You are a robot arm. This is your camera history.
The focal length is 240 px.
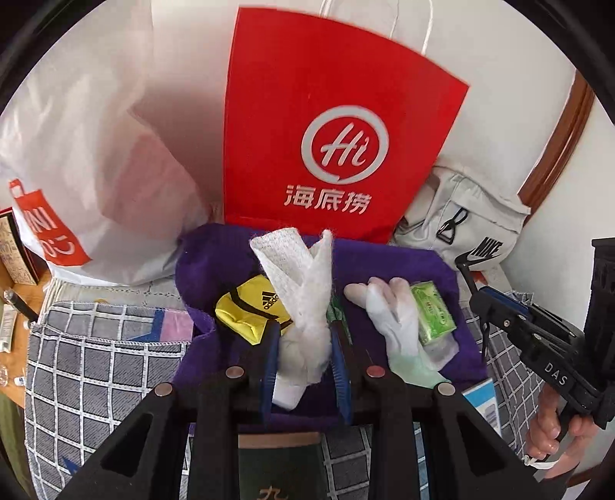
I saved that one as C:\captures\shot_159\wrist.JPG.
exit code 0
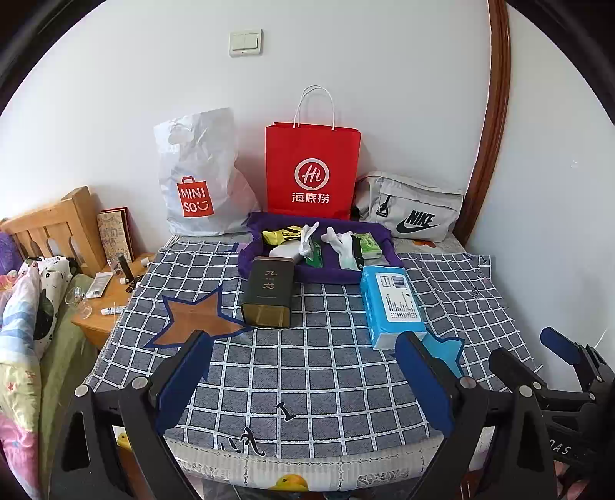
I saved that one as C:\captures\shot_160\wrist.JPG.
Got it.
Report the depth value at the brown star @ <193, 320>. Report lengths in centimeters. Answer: 38.4cm
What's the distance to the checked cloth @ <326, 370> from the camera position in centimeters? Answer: 33.9cm
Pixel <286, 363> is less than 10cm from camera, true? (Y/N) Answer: N
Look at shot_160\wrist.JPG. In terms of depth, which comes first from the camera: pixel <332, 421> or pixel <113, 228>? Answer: pixel <332, 421>
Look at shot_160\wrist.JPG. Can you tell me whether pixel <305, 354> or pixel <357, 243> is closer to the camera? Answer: pixel <305, 354>
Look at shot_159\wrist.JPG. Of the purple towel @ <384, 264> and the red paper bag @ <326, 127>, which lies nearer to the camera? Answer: the red paper bag
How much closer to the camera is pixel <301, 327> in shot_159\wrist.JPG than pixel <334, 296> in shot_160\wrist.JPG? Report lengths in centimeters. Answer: 34.5cm
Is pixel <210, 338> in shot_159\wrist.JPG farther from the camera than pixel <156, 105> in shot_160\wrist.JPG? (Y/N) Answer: N
